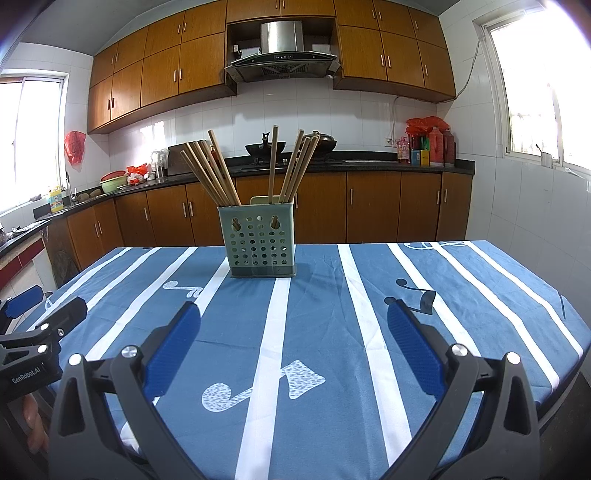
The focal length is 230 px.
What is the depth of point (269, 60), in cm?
125.8
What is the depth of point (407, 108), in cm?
173.4
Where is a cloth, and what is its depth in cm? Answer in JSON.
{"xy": [294, 380], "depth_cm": 21.2}
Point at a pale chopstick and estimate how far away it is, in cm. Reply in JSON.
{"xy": [284, 190], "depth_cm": 35.2}
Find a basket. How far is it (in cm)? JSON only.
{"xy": [257, 240], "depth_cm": 39.7}
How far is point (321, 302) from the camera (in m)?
0.344
